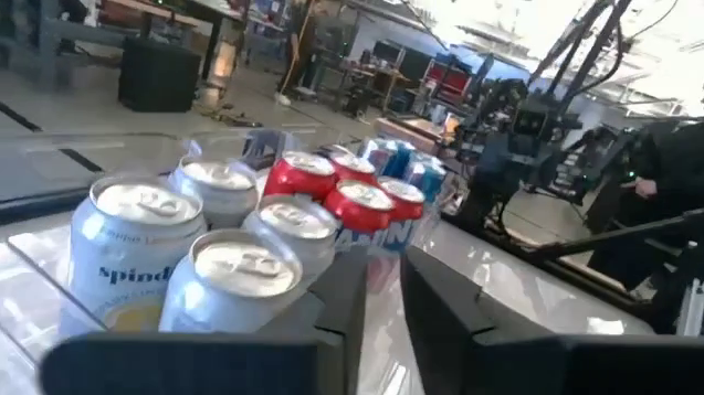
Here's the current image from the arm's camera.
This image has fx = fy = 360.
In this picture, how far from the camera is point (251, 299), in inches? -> 6.3 inches or so.
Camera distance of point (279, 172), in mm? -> Close to 357 millimeters.
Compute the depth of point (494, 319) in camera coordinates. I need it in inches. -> Point (494, 319) sits about 2.5 inches away.
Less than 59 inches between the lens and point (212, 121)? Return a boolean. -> False
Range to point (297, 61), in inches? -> I'd say 178.8 inches.
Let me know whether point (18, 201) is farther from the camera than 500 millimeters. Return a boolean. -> False
